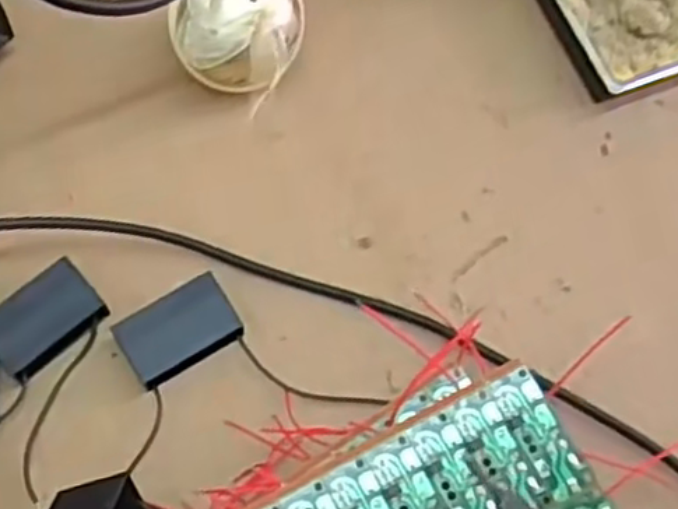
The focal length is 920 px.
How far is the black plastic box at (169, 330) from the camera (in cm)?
38.6
